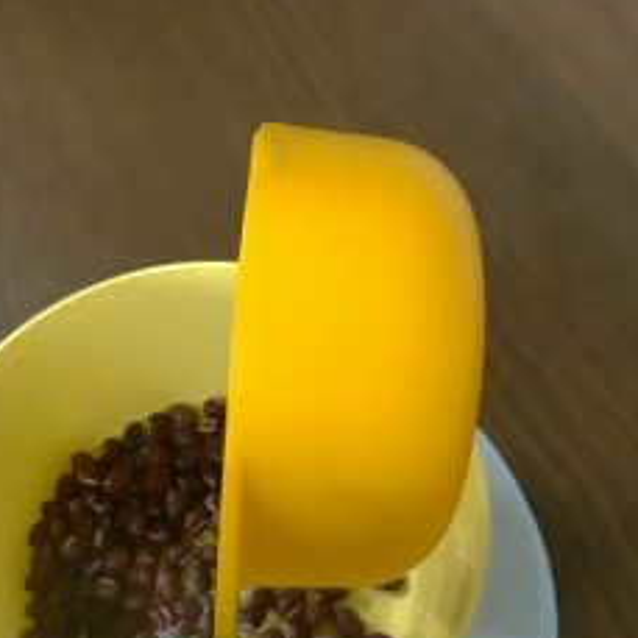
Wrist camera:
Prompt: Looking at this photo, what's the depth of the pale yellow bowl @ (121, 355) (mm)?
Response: The depth is 226 millimetres.

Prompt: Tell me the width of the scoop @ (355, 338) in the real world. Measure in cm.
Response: Looks like 3.0 centimetres.

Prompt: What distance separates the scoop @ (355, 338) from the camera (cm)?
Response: 10.6 centimetres or so.

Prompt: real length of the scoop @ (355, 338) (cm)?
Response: Roughly 6.0 centimetres.

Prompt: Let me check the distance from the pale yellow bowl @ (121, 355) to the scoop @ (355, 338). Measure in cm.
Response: It's about 12.8 centimetres.

